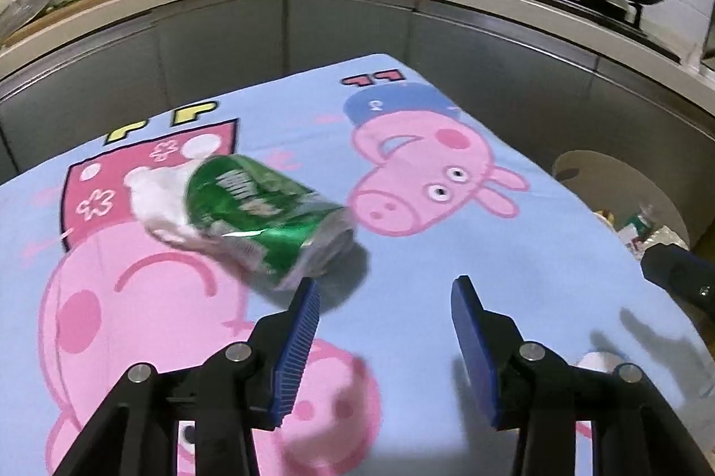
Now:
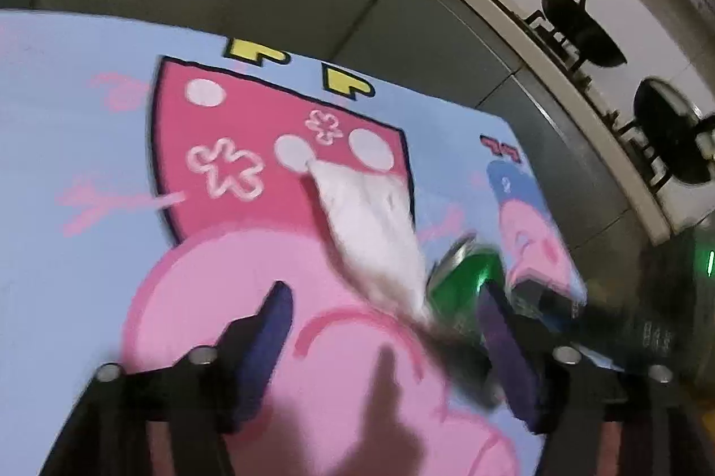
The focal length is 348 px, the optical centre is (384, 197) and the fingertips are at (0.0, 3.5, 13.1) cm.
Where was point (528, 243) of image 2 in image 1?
[405, 144]
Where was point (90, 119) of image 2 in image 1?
[35, 215]
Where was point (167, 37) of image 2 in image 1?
[74, 154]
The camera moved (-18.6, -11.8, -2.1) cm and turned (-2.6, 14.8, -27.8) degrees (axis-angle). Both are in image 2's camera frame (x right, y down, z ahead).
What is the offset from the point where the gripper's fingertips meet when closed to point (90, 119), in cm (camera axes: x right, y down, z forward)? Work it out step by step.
In image 1: (35, 215)
Lens distortion: too large to triangulate
Depth ~ 13.2 cm
Right of the camera ~ -15.7 cm
Down from the camera ~ -4.2 cm
Offset = (right, down, depth) - fingertips = (-15.7, -4.2, 13.2) - (0.0, 3.5, 13.1) = (-15.7, -7.7, 0.1) cm
Would closing now pinch that exact spot? no
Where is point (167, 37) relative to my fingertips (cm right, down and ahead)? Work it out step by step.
In image 1: (74, 154)
Lens distortion: too large to triangulate
Depth ~ 19.6 cm
Right of the camera ~ -15.7 cm
Down from the camera ~ -11.6 cm
Offset = (right, down, depth) - fingertips = (-15.7, -11.6, 19.6) - (0.0, 3.5, 13.1) = (-15.7, -15.1, 6.5) cm
Would closing now pinch that exact spot? no
